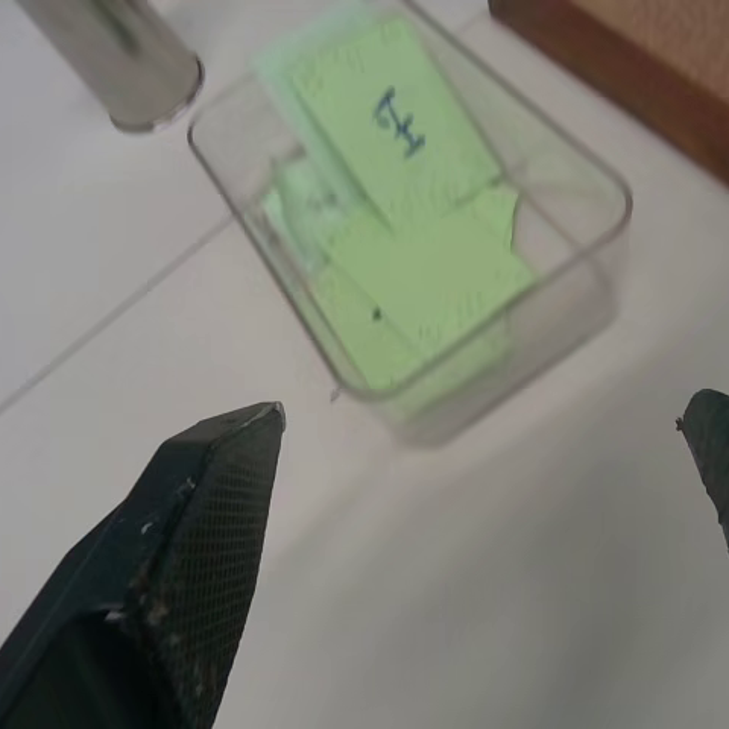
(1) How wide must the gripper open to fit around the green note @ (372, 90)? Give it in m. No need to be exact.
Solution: About 0.05 m.
